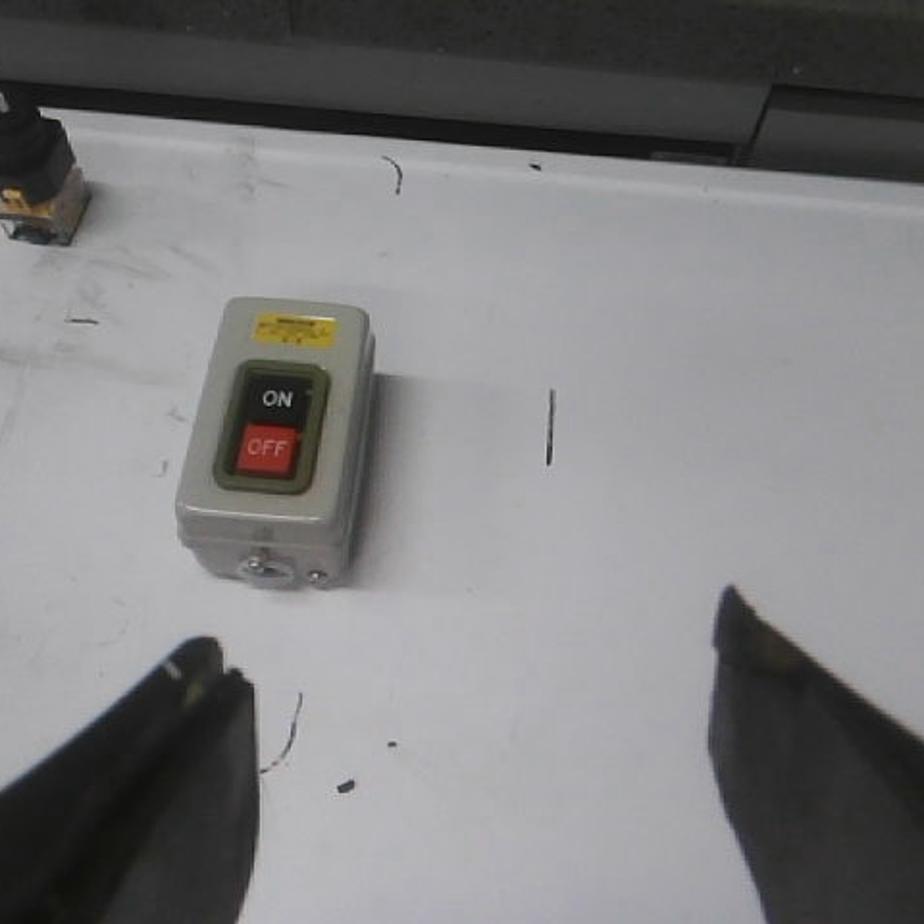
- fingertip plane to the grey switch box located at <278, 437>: 20.4 cm
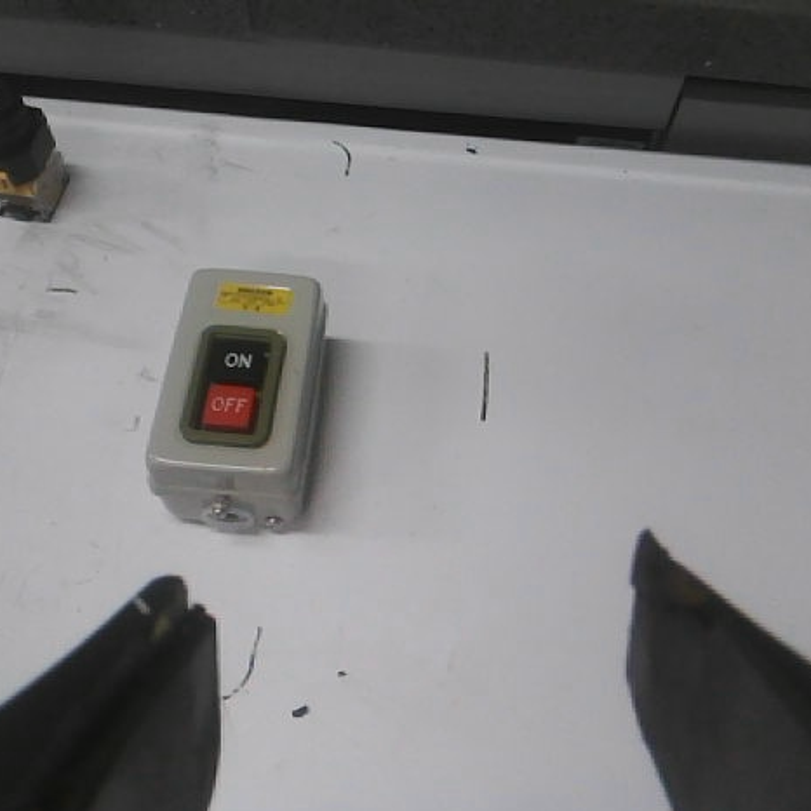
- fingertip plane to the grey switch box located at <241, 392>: 20.5 cm
